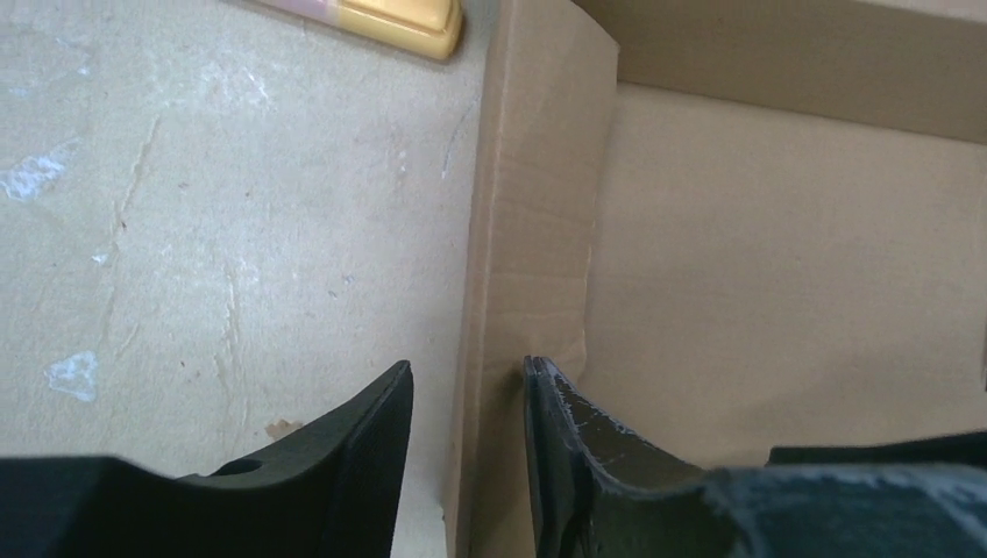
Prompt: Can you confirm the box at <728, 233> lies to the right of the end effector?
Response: Yes

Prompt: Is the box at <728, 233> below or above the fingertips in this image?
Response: Above

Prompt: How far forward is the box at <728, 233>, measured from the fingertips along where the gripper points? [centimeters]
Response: 7.9

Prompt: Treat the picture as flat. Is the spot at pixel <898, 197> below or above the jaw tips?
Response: Above

